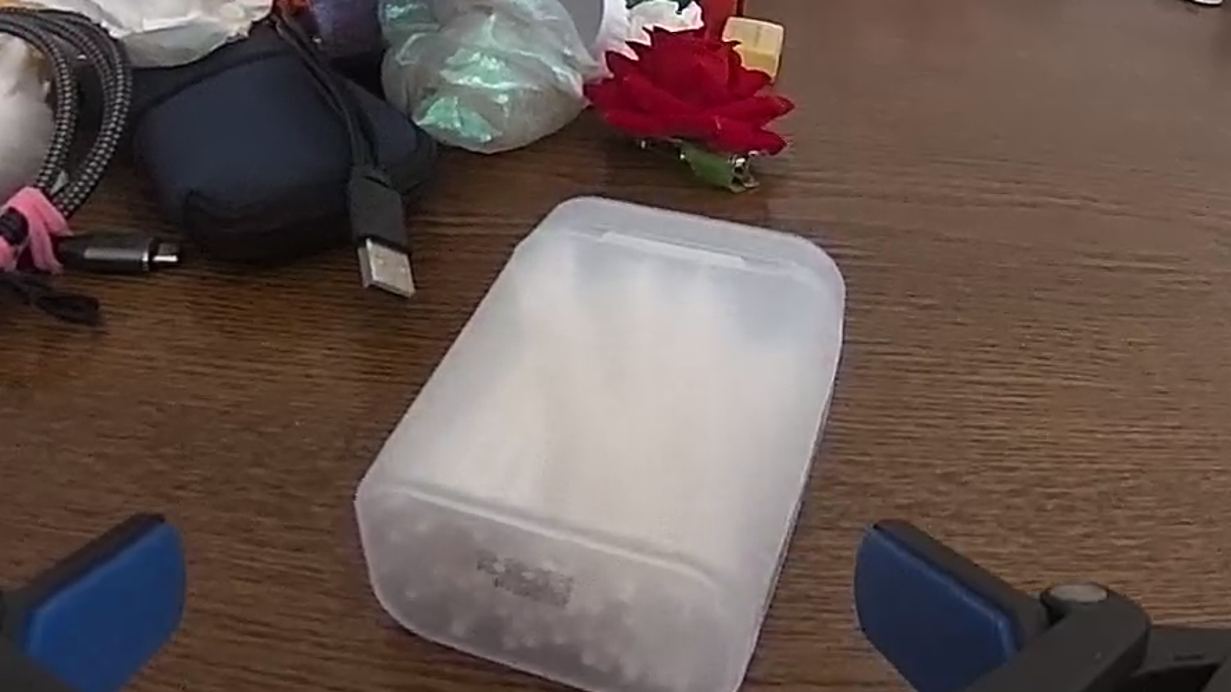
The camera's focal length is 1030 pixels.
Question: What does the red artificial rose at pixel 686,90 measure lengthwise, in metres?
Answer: It's 0.053 metres long.

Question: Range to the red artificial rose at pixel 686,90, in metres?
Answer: Around 0.287 metres.

